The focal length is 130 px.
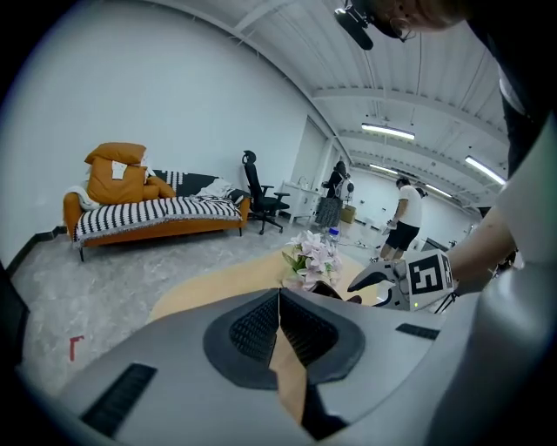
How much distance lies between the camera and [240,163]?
186.2 centimetres

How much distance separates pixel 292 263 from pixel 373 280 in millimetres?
230

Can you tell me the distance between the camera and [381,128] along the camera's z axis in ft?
6.319

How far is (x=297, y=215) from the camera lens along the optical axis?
110.23 inches

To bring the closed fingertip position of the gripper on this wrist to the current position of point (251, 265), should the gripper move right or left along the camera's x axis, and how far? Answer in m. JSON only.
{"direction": "left", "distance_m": 0.110}

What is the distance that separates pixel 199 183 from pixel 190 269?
1069mm

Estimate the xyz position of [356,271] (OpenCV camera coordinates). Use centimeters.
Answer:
(43.7, 25.7, 64.1)

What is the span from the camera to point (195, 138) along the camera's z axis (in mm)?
1268

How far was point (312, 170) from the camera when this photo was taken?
3.620 metres

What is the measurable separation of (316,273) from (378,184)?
6.153 m

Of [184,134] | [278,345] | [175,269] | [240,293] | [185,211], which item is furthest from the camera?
[184,134]

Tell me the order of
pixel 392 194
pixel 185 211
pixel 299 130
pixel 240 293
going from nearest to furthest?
1. pixel 240 293
2. pixel 185 211
3. pixel 299 130
4. pixel 392 194

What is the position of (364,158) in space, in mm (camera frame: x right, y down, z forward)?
(3365, -2580, 4229)

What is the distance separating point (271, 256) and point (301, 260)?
0.241m

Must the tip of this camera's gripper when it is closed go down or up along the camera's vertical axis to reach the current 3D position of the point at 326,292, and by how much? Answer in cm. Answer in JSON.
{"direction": "down", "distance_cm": 12.0}

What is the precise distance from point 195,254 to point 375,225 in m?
6.175

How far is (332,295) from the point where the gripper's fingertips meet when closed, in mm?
259

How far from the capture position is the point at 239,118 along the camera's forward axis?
152.1cm

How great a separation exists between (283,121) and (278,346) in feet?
9.322

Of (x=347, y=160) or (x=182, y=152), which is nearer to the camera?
(x=182, y=152)

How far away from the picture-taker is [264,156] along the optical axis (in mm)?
2110

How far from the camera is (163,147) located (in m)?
1.052

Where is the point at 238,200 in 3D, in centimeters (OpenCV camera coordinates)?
(-43.9, -27.1, 144.0)

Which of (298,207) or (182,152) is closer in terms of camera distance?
(182,152)

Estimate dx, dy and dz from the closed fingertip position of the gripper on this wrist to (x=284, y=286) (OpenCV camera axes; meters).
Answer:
(0.017, 0.159, 0.322)

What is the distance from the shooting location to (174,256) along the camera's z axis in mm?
963

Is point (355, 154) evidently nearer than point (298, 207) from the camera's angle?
No
